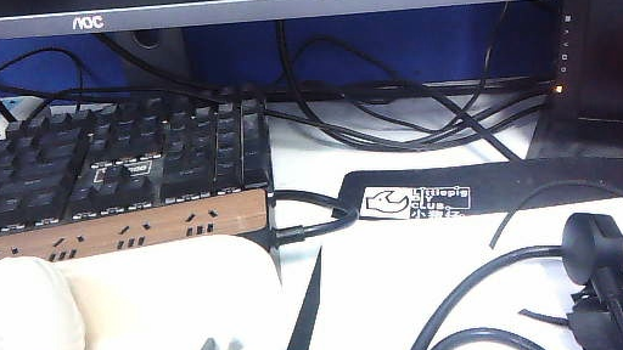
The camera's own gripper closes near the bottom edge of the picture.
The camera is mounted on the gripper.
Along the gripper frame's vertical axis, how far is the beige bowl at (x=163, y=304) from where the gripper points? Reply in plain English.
The TCP, moving up or down in gripper coordinates to center on the beige bowl at (x=163, y=304), needs to go 157 millimeters down.
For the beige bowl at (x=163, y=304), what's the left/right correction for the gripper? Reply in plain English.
The TCP must translate sideways to align with the beige bowl at (x=163, y=304), by 53 millimeters left.
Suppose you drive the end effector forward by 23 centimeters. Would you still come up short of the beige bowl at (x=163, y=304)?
No.
